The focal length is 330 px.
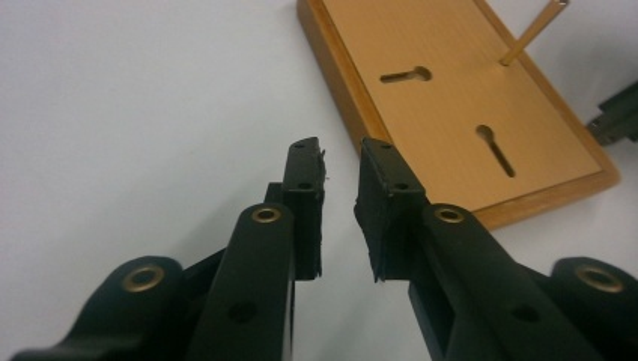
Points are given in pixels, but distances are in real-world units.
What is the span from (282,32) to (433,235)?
0.175m

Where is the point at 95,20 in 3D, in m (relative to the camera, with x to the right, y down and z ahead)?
(-0.127, -0.091, 0.184)

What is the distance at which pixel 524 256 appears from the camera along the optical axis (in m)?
0.158

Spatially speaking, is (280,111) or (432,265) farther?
(280,111)

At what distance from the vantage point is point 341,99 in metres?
0.173

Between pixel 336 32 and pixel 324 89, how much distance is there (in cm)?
3.2

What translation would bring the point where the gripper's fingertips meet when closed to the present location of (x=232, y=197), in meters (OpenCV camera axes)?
(-0.049, 0.006, 0.036)

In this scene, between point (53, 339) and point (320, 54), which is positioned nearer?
point (53, 339)

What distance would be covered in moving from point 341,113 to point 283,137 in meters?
0.036

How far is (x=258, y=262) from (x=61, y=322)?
102 mm

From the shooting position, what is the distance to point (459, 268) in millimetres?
61

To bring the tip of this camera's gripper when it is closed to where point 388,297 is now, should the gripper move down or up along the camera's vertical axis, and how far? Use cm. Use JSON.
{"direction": "down", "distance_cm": 4.7}

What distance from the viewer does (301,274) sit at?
8.6 cm

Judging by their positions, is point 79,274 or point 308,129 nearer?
point 79,274

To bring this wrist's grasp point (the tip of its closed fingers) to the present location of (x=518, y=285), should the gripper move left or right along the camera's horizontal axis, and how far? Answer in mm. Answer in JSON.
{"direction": "right", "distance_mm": 25}

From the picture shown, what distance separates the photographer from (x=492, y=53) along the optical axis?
0.192 metres

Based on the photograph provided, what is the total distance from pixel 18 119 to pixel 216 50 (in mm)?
99

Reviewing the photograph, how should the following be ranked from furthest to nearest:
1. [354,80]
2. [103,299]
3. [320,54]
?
[320,54]
[354,80]
[103,299]

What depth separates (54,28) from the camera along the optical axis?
17.6cm

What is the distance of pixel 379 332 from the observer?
13.1 cm

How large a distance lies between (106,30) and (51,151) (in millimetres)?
81

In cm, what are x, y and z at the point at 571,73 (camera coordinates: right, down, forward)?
(17.9, -7.7, 23.0)

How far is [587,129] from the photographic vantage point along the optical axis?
190 mm

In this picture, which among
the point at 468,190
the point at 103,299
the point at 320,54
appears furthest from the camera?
the point at 320,54

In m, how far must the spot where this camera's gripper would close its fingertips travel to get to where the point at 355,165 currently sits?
0.056

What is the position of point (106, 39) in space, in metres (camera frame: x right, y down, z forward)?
(-0.118, -0.078, 0.179)

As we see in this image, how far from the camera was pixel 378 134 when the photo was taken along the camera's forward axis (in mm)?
154
